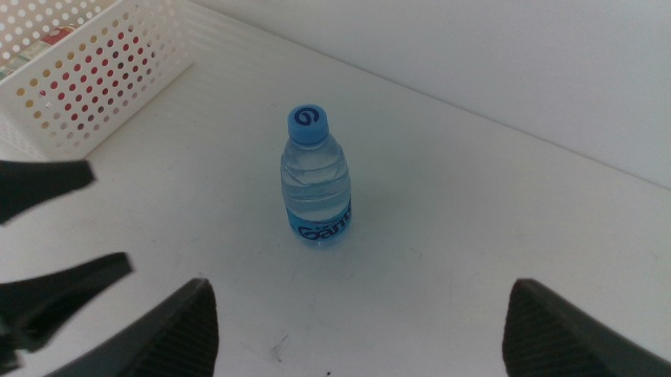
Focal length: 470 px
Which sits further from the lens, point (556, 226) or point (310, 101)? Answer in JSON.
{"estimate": "point (310, 101)"}

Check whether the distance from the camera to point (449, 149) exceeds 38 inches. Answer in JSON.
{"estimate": false}

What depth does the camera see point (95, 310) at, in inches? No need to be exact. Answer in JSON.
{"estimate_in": 18}

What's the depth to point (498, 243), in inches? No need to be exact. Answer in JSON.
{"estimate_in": 19}

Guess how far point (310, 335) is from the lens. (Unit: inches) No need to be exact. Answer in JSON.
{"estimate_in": 17}

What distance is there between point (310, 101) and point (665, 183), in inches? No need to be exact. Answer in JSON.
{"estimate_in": 17}

